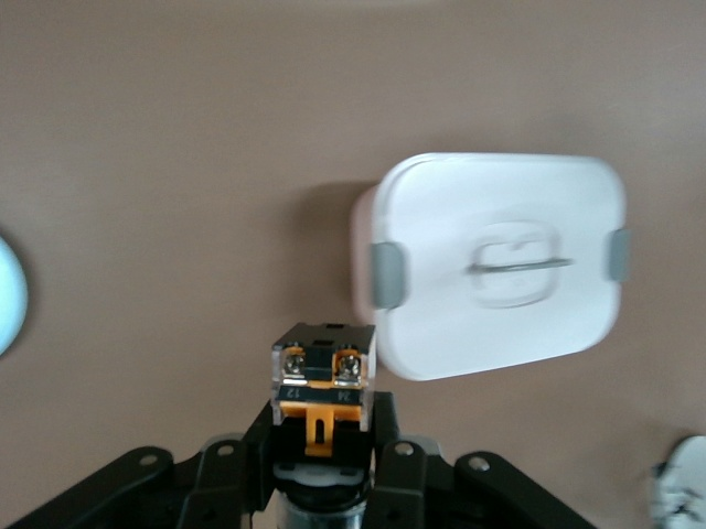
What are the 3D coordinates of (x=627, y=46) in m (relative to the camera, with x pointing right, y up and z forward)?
(0.438, 0.360, 0.686)

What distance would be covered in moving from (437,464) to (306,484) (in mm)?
42

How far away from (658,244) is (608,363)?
0.236 m

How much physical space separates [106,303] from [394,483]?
478 millimetres

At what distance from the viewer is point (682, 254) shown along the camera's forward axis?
0.800 m

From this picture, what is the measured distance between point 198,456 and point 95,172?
1.458ft

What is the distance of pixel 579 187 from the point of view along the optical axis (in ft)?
1.630

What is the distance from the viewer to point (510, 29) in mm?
608

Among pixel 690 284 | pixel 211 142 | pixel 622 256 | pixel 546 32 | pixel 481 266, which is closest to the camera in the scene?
pixel 481 266

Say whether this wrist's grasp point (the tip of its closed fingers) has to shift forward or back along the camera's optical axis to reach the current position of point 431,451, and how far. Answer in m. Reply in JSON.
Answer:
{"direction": "back", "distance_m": 0.038}

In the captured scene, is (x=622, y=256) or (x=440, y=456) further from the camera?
(x=622, y=256)

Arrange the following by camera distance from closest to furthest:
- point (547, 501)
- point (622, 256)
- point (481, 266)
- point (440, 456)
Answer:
point (547, 501) < point (440, 456) < point (481, 266) < point (622, 256)

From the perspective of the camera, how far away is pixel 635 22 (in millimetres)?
686

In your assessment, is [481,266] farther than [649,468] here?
No

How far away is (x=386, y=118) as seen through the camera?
1.849 feet

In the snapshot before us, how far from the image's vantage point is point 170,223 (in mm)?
491

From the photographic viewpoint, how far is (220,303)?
52.1cm

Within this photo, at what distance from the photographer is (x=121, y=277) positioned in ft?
1.576

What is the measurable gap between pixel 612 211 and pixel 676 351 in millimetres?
502

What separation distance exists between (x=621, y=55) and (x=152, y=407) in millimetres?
863

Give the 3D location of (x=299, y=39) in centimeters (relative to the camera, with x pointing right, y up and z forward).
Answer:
(-6.9, 27.8, 51.4)

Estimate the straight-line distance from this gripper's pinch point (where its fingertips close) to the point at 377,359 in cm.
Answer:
44.1

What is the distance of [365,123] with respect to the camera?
555mm

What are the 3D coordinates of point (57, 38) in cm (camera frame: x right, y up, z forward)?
(-30.5, 23.6, 43.3)

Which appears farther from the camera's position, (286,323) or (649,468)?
(649,468)

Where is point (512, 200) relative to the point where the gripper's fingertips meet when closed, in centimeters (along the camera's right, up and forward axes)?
(18.1, 13.8, 30.2)

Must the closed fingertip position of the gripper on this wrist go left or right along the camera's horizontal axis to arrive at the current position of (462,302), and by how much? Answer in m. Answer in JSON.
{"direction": "right", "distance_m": 0.124}
